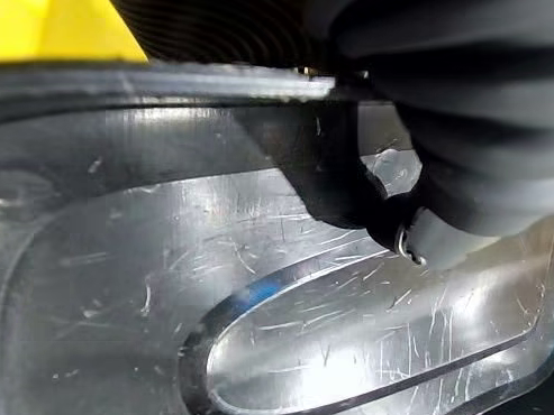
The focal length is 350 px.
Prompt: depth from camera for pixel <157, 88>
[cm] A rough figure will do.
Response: Its depth is about 7 cm.

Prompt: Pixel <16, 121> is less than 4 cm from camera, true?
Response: no

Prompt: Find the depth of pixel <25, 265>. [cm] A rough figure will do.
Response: Depth: 8 cm.

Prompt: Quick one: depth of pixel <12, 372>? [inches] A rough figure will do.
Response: Roughly 3 in from the viewpoint.

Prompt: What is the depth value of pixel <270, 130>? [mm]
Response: About 98 mm from the camera.

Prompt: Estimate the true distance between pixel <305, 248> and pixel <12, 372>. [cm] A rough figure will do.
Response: roughly 8 cm

